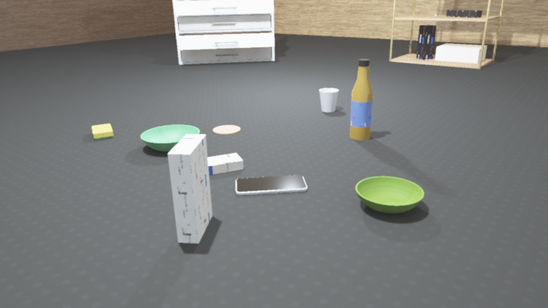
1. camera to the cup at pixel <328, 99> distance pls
152 centimeters
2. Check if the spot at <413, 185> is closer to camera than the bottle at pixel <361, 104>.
yes
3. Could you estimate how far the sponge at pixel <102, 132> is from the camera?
130 centimeters
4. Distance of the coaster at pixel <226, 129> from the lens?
136 centimeters
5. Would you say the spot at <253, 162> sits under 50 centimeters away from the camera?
no
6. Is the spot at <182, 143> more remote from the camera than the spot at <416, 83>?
no
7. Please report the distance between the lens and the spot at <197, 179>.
74 centimeters
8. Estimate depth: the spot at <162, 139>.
127 centimeters
